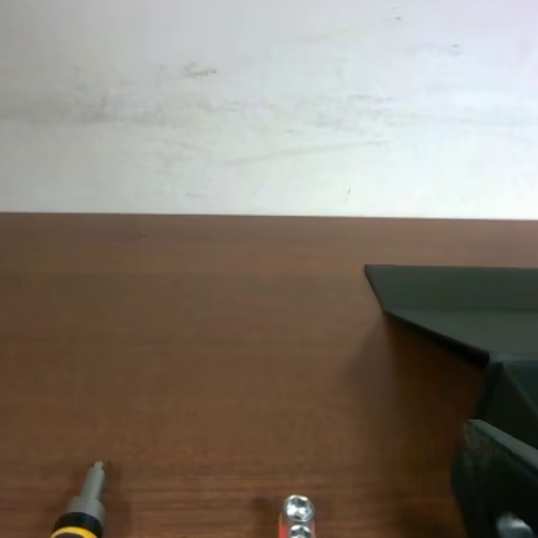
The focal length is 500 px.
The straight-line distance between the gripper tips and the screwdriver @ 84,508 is 18.8 cm.
